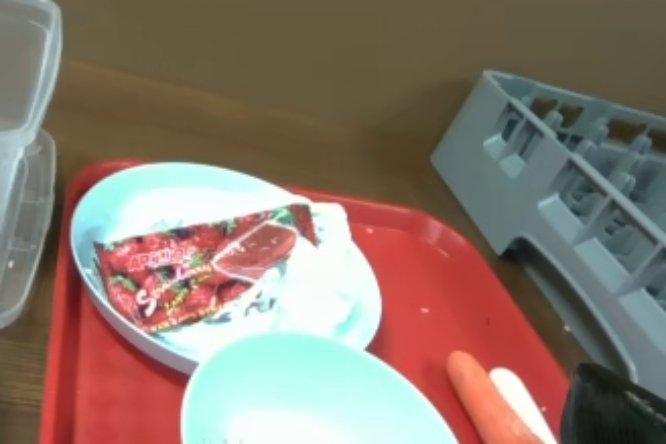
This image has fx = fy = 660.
1. Is the light blue bowl at <281, 374> left or right of the gripper, and by how much?
Right by 1.6 centimetres
2. lateral delta fingertips to the pale round plate at <159, 195>
(1) left by 5.7 centimetres
(2) right by 5.7 centimetres
(1) left by 5.7 centimetres
3. In the approach direction, what's the distance between the fingertips and the light blue bowl at <281, 374>?
(1) 5.7 centimetres
(2) 9.5 centimetres
(3) 26.3 centimetres
(4) 15.8 centimetres
(4) 15.8 centimetres
